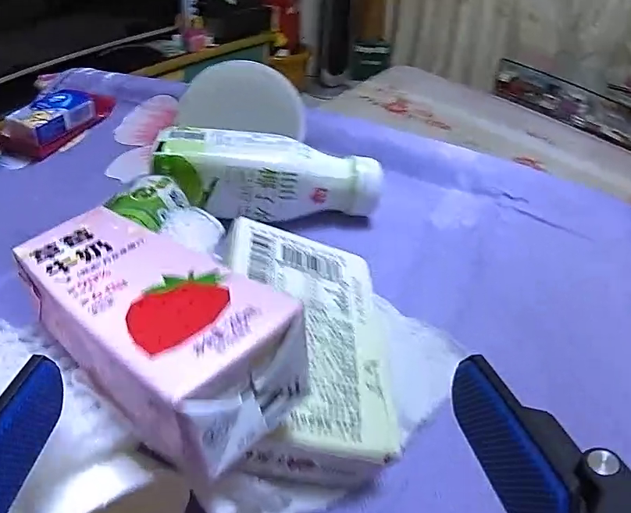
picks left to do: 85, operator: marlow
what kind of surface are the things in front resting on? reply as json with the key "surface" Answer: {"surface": "table with a cloth or cover over it"}
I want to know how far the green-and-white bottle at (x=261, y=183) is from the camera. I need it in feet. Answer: 1ft, roughly.
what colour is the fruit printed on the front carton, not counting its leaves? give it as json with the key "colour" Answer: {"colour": "red"}
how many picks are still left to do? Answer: 85 picks
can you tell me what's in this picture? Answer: a few drink cartons and a bottle lying on a covered table in a room, with gripper fingers poking in at both sides.
